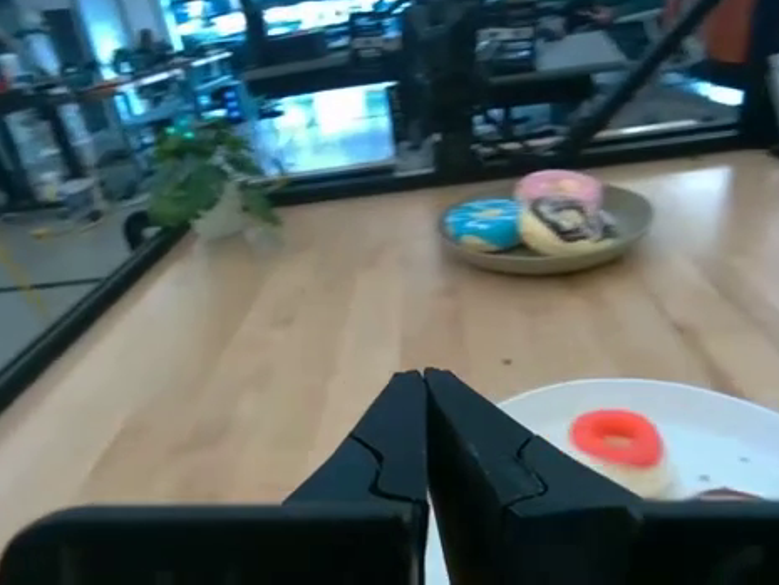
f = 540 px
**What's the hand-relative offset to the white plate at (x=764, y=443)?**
right by 17.5 cm / down by 9.7 cm / forward by 11.4 cm

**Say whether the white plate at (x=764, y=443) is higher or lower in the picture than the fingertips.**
lower

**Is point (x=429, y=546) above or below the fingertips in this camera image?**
below

